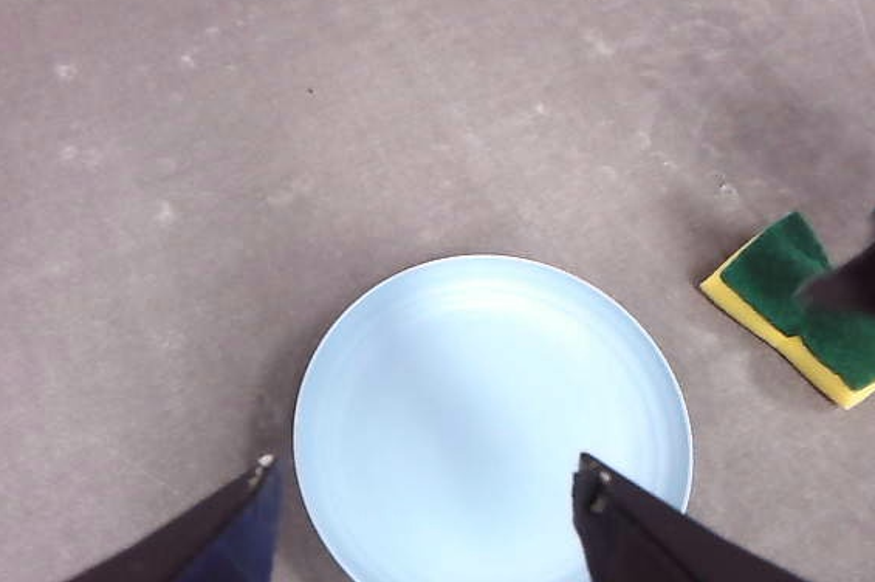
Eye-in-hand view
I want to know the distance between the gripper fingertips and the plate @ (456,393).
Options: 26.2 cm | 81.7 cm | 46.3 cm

26.2 cm

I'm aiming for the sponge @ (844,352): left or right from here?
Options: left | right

right

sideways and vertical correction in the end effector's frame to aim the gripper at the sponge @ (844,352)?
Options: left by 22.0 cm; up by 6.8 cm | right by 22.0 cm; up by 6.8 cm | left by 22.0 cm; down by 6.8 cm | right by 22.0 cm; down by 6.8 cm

right by 22.0 cm; down by 6.8 cm

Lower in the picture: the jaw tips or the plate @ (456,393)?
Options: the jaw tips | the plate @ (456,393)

the jaw tips

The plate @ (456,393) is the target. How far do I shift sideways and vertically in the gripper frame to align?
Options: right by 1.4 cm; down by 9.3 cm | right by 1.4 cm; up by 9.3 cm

right by 1.4 cm; down by 9.3 cm

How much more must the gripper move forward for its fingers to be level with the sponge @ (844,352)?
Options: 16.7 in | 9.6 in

9.6 in

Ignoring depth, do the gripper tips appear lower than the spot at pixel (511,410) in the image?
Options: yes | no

yes

